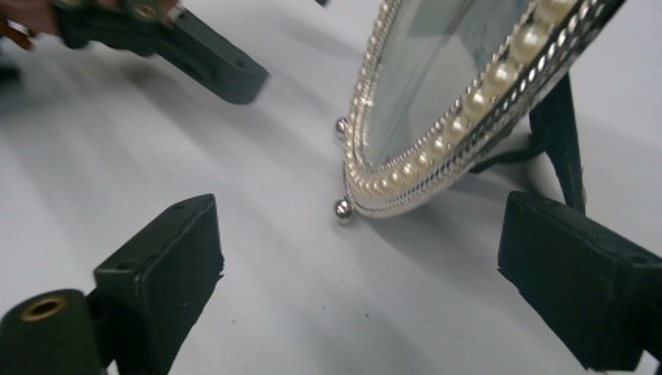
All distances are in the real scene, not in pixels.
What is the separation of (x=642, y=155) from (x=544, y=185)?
0.063m

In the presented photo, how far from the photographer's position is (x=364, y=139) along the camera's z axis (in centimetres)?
16.1

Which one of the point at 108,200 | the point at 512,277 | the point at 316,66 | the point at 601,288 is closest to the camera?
the point at 601,288

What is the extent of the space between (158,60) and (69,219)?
5.40 inches

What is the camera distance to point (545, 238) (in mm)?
80

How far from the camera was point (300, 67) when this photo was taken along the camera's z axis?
24.3 centimetres

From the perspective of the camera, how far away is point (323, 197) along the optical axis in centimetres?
17.8

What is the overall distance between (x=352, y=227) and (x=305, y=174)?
4.1 cm

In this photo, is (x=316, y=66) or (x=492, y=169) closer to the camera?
(x=492, y=169)

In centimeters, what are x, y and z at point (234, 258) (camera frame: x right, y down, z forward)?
(-4.5, 3.3, 15.9)

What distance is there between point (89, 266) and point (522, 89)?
0.614 ft

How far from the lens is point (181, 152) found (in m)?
0.199

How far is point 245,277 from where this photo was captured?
0.504 ft

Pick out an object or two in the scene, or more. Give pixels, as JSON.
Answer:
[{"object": "dark easel strut", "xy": [558, 133]}]

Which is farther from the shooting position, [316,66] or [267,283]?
[316,66]

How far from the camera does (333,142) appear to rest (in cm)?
20.0

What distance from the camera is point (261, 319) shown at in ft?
0.468

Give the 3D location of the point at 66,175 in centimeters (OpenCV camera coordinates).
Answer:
(-15.0, -0.7, 19.1)
